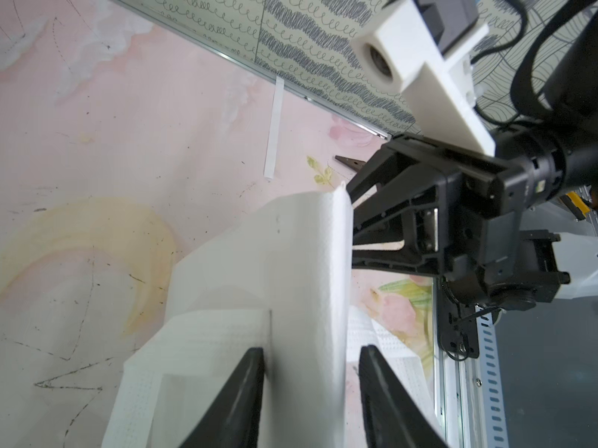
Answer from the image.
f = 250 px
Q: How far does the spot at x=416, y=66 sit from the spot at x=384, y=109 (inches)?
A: 18.3
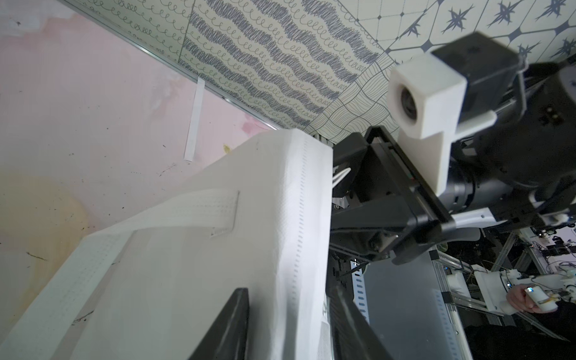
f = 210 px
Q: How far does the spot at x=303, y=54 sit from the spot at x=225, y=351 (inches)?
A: 20.2
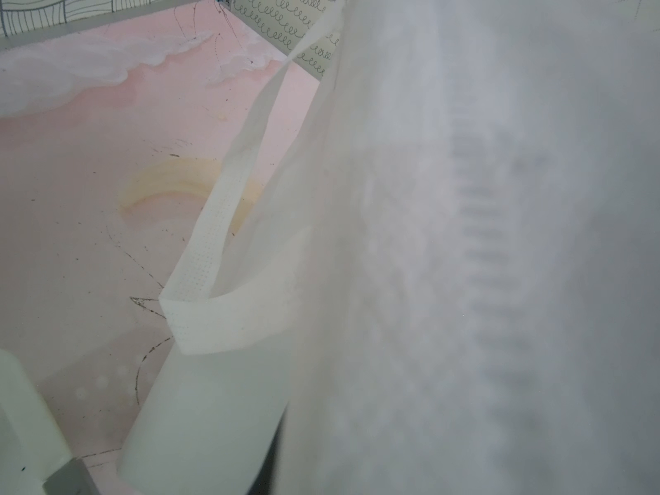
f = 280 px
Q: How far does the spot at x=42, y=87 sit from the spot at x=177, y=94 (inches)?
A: 5.0
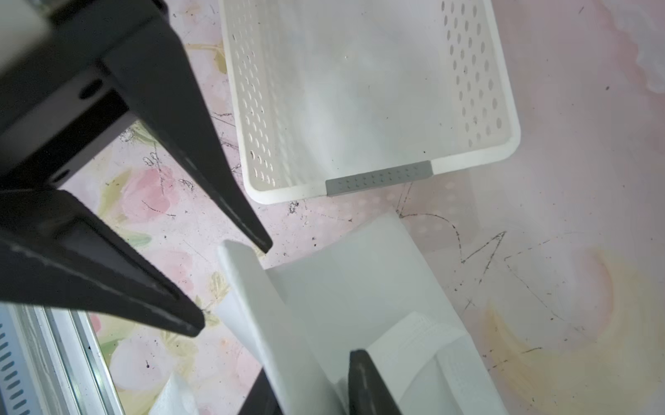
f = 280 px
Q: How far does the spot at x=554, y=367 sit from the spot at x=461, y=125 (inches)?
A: 9.0
